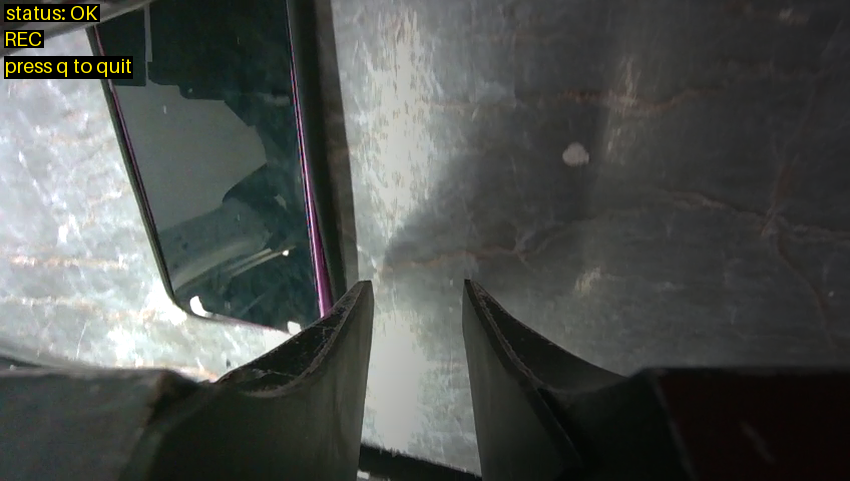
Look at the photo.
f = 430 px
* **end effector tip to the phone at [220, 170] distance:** 3.2 in
